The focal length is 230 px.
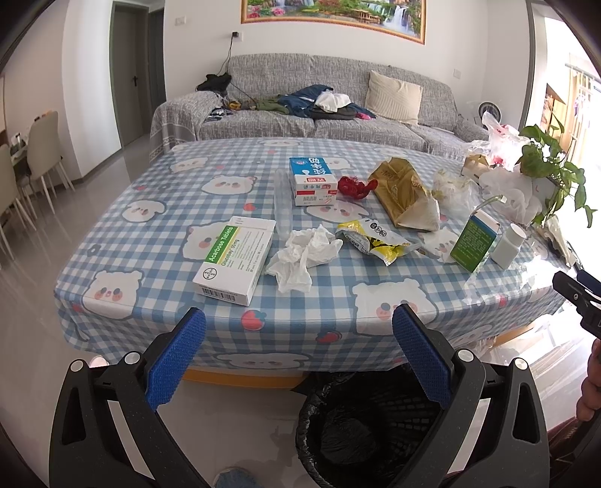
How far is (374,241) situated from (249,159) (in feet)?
1.221

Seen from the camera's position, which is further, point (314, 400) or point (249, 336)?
point (314, 400)

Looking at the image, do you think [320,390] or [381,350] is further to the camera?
[320,390]

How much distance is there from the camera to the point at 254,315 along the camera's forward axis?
8.46 inches

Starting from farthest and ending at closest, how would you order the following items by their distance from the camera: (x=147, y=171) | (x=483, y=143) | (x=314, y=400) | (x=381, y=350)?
1. (x=483, y=143)
2. (x=147, y=171)
3. (x=314, y=400)
4. (x=381, y=350)

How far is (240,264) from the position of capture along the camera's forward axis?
0.234 meters

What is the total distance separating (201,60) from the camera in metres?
1.318

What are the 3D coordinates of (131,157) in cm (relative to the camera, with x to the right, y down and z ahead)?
(-216.7, -115.4, 225.5)

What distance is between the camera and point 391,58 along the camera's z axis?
52.38 inches

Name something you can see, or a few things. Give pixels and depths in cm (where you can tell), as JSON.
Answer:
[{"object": "smooth cardboard pill box", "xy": [235, 258], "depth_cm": 23.9}, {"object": "glossy yellow wrapper", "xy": [375, 240], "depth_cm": 26.5}, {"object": "table", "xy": [157, 240], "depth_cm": 28.7}, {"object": "bin", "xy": [360, 424]}]

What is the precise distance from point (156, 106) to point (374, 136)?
129.69 inches

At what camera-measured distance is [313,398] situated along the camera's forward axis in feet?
1.046

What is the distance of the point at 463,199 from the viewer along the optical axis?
1.125ft

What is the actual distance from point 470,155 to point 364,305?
65.5 centimetres

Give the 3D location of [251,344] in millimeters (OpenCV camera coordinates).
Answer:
(-51, 105, 230)

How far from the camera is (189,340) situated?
0.088 metres

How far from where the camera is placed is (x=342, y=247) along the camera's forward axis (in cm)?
29.4

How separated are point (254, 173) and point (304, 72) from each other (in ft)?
4.753
